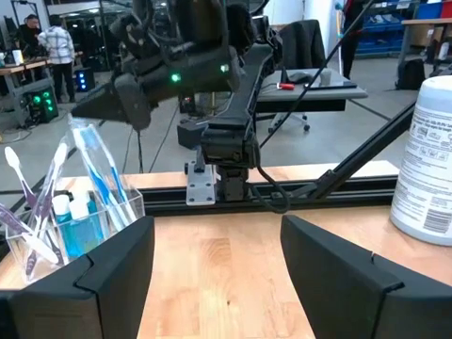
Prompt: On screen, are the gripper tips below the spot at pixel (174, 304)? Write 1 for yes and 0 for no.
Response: 0

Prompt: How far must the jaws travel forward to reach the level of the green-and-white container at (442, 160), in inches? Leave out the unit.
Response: 10.4

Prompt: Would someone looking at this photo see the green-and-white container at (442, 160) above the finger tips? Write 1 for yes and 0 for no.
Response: 1

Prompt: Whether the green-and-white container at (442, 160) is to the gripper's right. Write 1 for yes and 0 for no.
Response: 1

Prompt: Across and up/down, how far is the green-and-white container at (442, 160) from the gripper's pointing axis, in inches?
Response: right: 12.0 / down: 2.3

